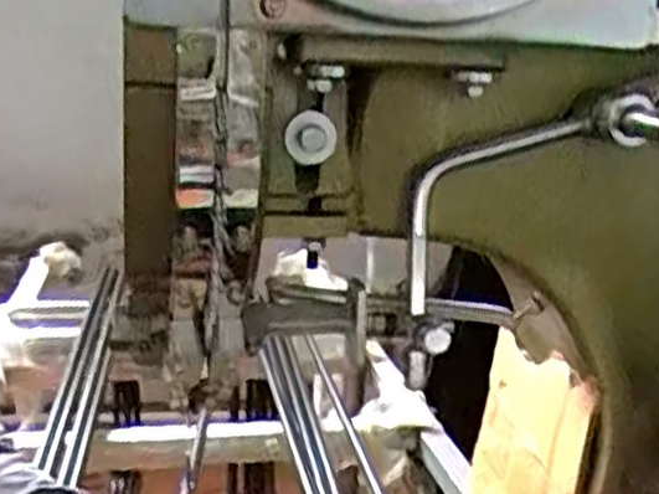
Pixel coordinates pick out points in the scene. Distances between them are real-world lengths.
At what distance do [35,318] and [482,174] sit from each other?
2.250 feet

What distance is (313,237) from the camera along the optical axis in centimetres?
55.9

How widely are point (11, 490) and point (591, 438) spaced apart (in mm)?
355

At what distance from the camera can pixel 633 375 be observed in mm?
610

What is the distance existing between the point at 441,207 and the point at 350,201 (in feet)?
0.18

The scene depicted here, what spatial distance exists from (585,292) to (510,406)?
15.8 cm

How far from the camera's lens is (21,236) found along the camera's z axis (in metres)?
2.69

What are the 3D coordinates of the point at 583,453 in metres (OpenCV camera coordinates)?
(0.164, 0.133, 0.597)

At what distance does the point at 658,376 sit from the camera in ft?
2.00

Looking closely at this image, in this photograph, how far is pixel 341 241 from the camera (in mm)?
566

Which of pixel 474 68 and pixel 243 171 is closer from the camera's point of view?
pixel 243 171

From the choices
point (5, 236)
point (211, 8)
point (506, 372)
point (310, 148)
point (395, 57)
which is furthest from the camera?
point (5, 236)

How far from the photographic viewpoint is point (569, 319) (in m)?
0.59

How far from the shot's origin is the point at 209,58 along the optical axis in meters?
0.42

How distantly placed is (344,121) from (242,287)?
112mm

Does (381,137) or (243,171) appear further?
(381,137)

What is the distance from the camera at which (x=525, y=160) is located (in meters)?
0.55

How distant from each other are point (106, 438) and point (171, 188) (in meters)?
0.46

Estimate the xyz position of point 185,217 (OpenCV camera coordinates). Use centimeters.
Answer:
(-7.3, -1.5, 46.7)

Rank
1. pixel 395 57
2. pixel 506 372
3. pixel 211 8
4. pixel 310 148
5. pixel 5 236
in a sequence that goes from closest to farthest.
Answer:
pixel 211 8, pixel 395 57, pixel 310 148, pixel 506 372, pixel 5 236

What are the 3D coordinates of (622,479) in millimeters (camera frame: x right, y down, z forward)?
(196, 156, 621)

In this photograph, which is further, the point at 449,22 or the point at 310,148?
the point at 310,148

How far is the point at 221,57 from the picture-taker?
1.386 feet
